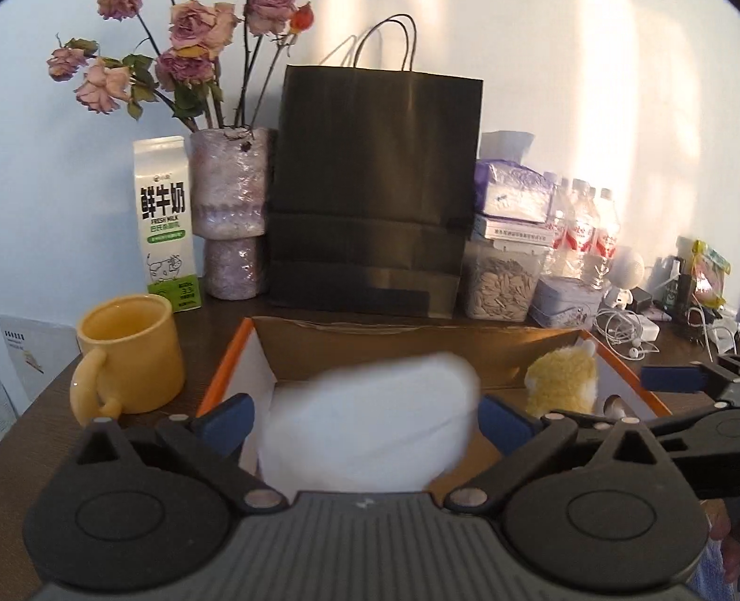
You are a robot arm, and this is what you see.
[request] Depth ordering question: the box at column 463, row 335 in front of the mug at column 129, row 354 relative to the camera? Write 1 for yes and 0 for no.
[reply] 0
[request] Please report the distance between the lens and the black bag at column 374, row 184. [millimeters]
[reply] 424
[request] Estimate the camera's range to the spot at column 256, row 581. [millimeters]
[reply] 36
[request] Looking at this photo, what's the depth of the spot at column 348, row 122 in millimeters?
[reply] 397
[request] Work out which of the spot at column 366, row 215 and the spot at column 213, row 465 is closer to the camera.
[reply] spot at column 213, row 465
[request] Quick one: the spot at column 366, row 62 nearer the lens than the spot at column 126, row 332? Write 1 for yes and 0 for no.
[reply] 0
[request] depth of the spot at column 510, row 172
[millimeters]
[reply] 388
[request] Tell me the distance between the spot at column 126, row 332 and the spot at column 348, row 122. [millimeters]
[reply] 348
